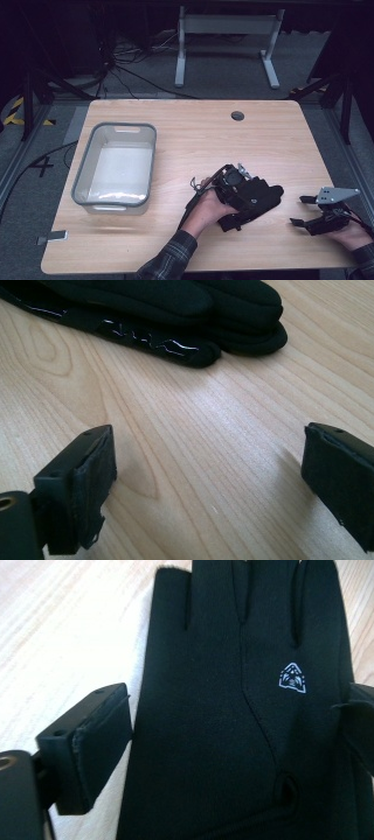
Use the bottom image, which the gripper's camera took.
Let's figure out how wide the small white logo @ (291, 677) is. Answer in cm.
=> Roughly 1.1 cm.
